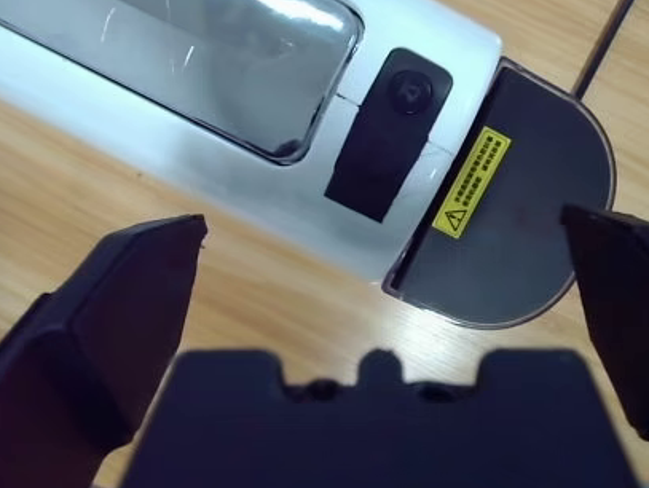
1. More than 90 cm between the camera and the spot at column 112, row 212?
Nope.
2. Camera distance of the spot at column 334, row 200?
Roughly 14.2 cm.
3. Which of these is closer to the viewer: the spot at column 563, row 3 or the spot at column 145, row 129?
The spot at column 145, row 129.
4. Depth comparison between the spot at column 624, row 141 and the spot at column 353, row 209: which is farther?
The spot at column 624, row 141.
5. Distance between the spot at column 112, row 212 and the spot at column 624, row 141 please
Roughly 38.8 cm.
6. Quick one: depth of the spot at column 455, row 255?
Roughly 18.8 cm.
